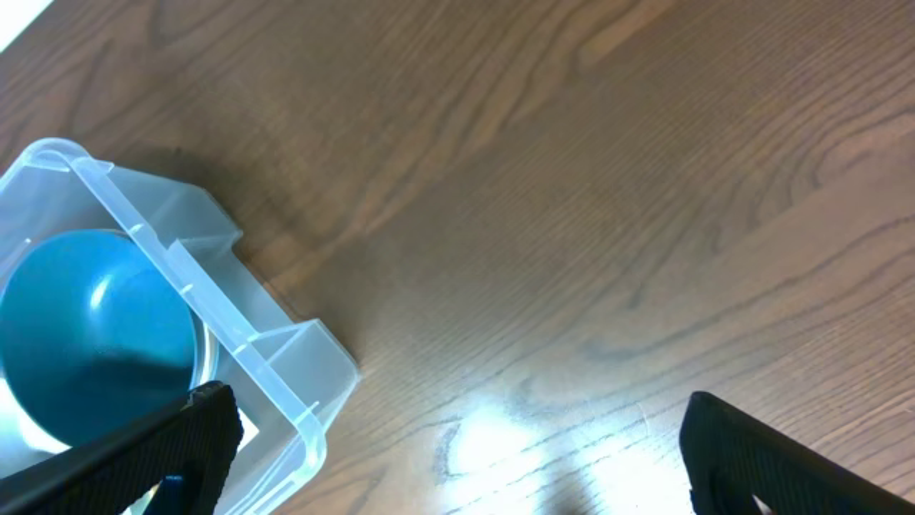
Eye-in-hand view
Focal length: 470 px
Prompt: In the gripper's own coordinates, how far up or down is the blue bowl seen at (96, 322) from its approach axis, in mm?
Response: 151 down

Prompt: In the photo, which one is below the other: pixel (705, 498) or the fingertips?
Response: pixel (705, 498)

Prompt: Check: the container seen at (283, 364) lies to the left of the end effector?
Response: yep

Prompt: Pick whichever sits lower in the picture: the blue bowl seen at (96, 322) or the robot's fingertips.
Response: the robot's fingertips

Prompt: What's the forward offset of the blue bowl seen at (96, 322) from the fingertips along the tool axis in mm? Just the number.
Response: 270

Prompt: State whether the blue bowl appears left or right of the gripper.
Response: left

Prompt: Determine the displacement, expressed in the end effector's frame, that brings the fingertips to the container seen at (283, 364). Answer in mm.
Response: 116 left, 126 down, 183 forward

